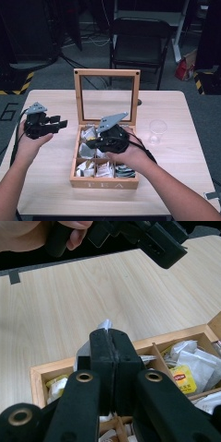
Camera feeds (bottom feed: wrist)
Question: I'm checking: the spot at pixel (x=169, y=286) further than 30 centimeters from the camera?
Answer: yes

Question: I'm checking: the spot at pixel (x=200, y=394) further than 50 centimeters from the camera?
Answer: no

Question: I'm checking: the spot at pixel (x=147, y=353) further than 10 centimeters from the camera?
Answer: yes

Question: I'm checking: the spot at pixel (x=165, y=237) further than 30 centimeters from the camera?
Answer: no

Question: I'm checking: the spot at pixel (x=63, y=363) further than 35 centimeters from the camera?
Answer: no

Question: I'm checking: the spot at pixel (x=216, y=326) further than 20 centimeters from the camera?
Answer: yes

Question: How far from the camera would you say the spot at pixel (x=193, y=237) is? Roughly is fine.
Answer: 158 centimeters

